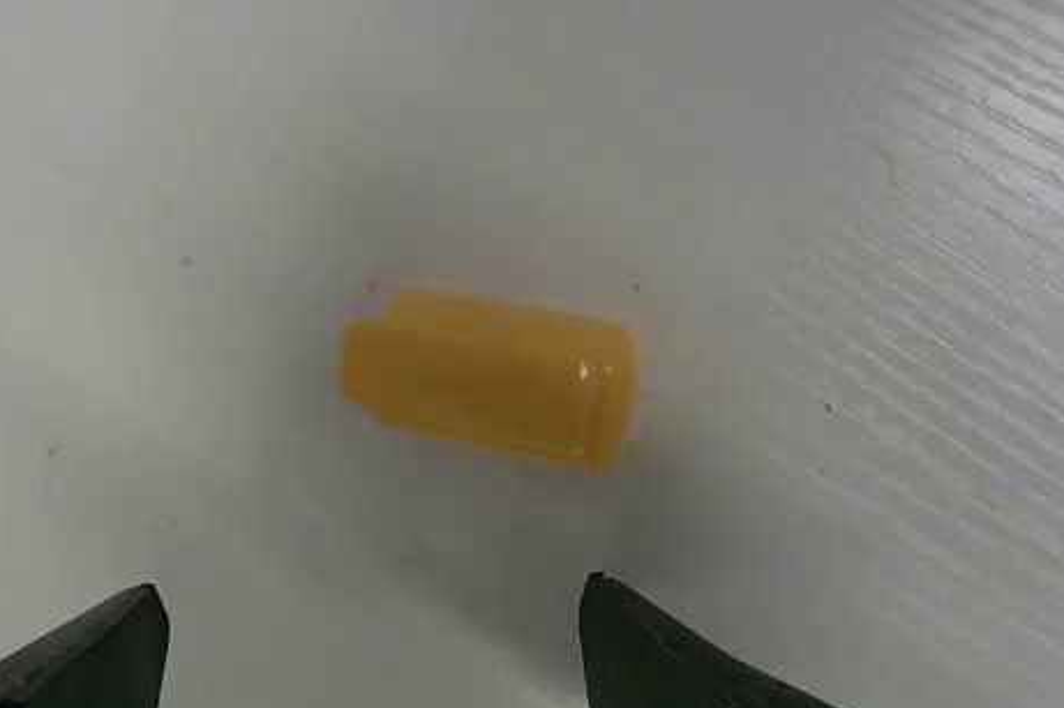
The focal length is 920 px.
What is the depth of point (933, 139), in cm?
12.4
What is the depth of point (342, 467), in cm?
17.0
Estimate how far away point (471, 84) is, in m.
0.146
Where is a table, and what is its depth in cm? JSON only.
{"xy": [954, 201], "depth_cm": 12.5}
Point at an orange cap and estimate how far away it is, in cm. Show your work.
Pixel: (490, 377)
Opposite edges: (340, 343), (634, 403)
Size in pixels = √((634 - 340)² + (403 - 343)²) = 300 px
Physical size ≈ 4.9 cm
Distance from the camera = focal length × physical size / size in pixels = 920 × 4.9 / 300 = 15.0 cm
